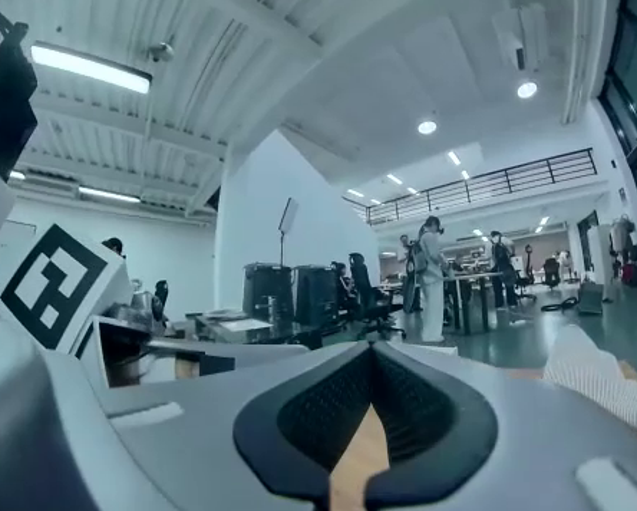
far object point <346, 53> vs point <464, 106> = point <464, 106>
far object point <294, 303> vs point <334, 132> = point <334, 132>
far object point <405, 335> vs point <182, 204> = point <182, 204>
